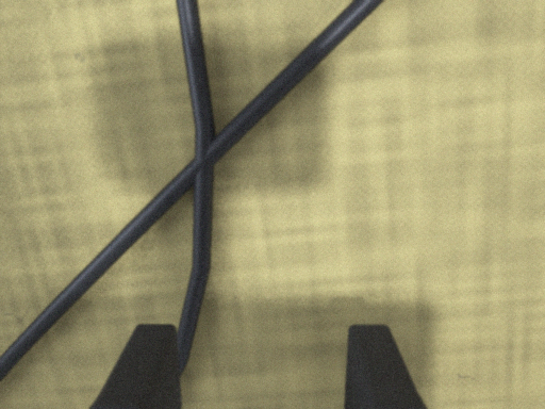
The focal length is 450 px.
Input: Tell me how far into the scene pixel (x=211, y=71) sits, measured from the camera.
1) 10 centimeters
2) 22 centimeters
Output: 1) 10 centimeters
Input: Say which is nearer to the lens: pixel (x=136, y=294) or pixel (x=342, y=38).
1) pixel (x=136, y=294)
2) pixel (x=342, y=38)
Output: 2) pixel (x=342, y=38)
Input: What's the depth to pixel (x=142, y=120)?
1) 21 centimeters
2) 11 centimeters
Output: 2) 11 centimeters
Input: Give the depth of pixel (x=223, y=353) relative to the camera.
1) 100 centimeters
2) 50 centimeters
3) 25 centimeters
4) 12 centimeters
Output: 4) 12 centimeters
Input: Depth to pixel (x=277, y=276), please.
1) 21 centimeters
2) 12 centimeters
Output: 2) 12 centimeters
